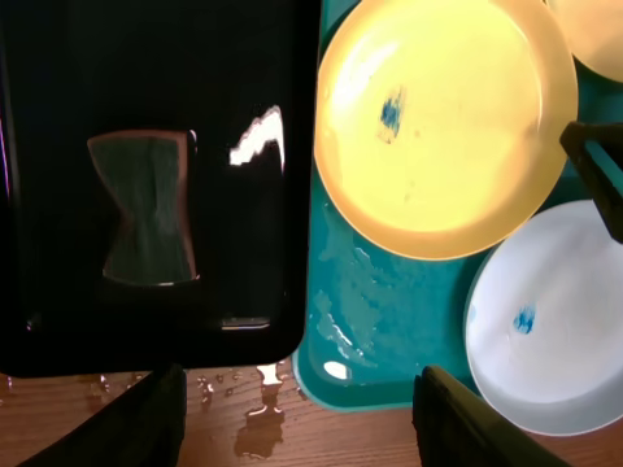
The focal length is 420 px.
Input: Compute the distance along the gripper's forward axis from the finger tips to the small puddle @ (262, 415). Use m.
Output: ~0.158 meters.
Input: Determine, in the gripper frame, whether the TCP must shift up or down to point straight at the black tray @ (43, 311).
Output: Down.
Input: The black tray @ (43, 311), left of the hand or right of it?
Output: Left.
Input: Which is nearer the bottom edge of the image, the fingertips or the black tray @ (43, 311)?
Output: The fingertips.
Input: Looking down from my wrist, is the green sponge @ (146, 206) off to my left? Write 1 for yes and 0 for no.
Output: 1
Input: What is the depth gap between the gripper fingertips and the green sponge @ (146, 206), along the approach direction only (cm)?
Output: ~15.6 centimeters.
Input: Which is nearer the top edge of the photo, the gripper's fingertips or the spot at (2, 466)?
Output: The gripper's fingertips.
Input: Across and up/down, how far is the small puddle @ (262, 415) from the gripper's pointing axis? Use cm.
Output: Left 3.1 centimeters, down 19.6 centimeters.
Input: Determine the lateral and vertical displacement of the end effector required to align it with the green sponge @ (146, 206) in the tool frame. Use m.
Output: Left 0.091 meters, down 0.021 meters.
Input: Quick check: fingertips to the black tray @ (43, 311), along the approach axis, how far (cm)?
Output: ~14.9 centimeters.
